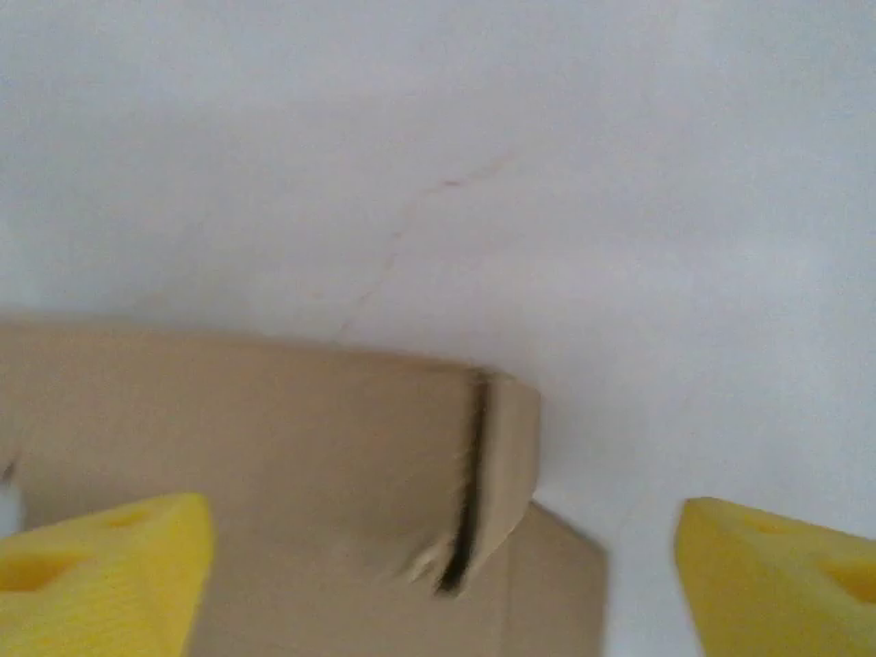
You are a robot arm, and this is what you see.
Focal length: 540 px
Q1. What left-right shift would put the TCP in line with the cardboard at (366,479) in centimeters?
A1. 2 cm to the left.

